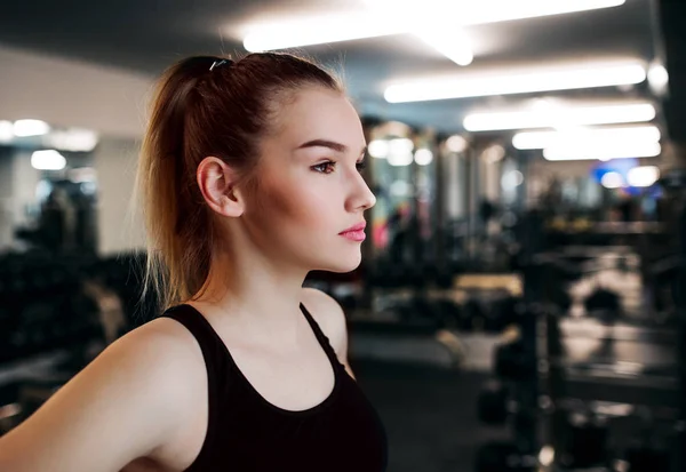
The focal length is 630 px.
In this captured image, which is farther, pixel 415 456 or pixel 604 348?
pixel 604 348

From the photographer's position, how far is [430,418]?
356 cm

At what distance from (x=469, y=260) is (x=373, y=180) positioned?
163cm

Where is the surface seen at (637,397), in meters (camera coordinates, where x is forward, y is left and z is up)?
(2.50, -1.18, -0.64)

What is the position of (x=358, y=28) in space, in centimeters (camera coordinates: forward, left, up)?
(237, -6, 79)

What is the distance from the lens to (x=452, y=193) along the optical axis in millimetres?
10312

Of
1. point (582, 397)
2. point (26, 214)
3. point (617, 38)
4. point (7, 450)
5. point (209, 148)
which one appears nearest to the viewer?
point (7, 450)

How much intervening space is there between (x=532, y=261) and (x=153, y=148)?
86.6 inches

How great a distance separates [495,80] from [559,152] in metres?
5.78

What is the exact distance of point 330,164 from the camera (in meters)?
0.67

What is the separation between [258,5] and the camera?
82 cm

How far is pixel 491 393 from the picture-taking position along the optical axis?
2.51 meters

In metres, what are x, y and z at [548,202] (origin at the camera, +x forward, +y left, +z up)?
(6.37, -2.09, 0.34)

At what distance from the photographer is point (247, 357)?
68 centimetres

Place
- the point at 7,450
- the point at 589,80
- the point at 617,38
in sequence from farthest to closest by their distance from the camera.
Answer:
1. the point at 589,80
2. the point at 617,38
3. the point at 7,450

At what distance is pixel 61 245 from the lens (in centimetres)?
516

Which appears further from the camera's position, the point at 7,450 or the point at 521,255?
the point at 521,255

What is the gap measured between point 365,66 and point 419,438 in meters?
2.15

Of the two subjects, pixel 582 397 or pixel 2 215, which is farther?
pixel 2 215

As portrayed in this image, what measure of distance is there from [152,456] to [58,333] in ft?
10.6

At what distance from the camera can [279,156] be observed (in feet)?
2.17

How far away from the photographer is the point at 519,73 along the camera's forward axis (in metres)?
4.35

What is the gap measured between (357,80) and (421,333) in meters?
1.86
